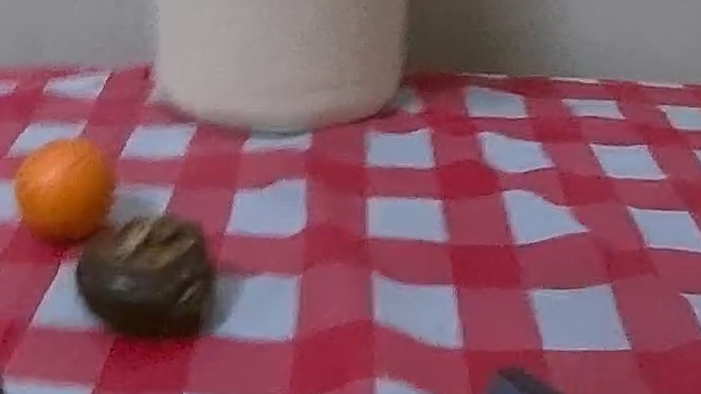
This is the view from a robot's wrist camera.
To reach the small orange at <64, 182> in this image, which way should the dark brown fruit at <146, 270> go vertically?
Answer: up
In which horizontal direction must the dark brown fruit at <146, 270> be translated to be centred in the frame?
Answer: right
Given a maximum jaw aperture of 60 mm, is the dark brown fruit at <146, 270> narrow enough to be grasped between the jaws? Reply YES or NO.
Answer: YES
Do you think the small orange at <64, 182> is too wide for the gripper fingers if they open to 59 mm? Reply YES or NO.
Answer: NO
